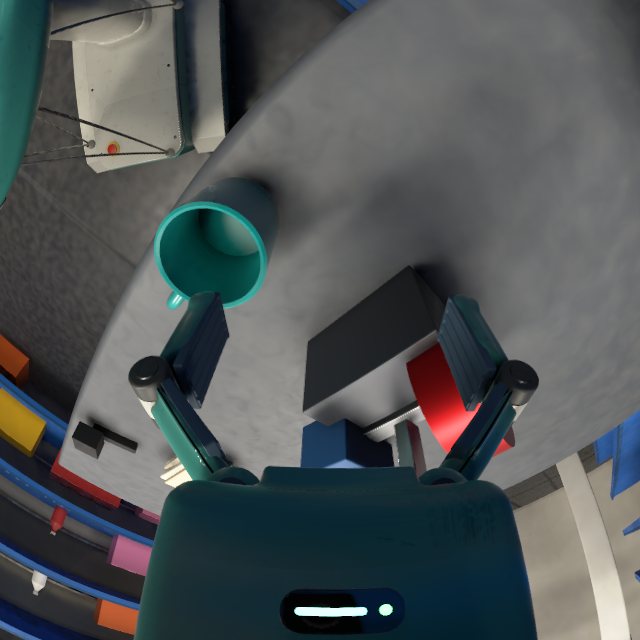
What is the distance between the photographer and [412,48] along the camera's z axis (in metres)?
0.159

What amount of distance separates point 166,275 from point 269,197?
0.095 metres

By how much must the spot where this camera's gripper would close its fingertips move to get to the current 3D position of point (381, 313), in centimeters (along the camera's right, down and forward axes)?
(4.4, -0.3, 12.0)

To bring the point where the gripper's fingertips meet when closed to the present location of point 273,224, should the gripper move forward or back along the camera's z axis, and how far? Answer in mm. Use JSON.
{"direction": "forward", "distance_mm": 78}

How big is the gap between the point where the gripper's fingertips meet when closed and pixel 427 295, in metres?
0.136

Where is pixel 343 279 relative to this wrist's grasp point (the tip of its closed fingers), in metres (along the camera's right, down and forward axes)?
(0.015, -0.034, 0.144)

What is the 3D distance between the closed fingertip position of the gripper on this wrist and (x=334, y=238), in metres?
0.137

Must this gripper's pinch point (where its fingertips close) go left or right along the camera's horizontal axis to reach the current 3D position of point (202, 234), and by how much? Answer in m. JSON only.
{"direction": "left", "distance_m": 0.105}

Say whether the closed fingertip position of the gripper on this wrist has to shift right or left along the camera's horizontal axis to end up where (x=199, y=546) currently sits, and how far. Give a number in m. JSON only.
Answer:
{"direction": "left", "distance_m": 0.027}

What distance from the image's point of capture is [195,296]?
0.411 feet

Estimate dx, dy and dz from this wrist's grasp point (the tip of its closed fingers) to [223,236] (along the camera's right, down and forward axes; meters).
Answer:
(-0.086, -0.067, 0.113)

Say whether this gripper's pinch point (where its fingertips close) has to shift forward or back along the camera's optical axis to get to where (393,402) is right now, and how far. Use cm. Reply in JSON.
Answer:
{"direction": "forward", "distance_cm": 10.9}

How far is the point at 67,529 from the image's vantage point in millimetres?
1411

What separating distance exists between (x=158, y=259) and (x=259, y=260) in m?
0.077

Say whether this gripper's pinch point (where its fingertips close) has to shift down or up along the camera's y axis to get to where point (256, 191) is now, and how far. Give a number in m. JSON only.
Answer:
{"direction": "up", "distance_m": 0.089}

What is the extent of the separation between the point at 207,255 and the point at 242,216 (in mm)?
88

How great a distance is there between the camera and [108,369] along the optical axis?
0.372 metres

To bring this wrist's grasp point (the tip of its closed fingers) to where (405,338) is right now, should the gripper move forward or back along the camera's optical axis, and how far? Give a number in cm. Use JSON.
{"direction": "forward", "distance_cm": 7.9}

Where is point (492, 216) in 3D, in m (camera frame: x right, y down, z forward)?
(0.148, -0.089, 0.235)

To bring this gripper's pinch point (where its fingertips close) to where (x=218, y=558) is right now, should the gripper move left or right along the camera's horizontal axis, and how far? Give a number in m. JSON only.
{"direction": "left", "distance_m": 0.023}
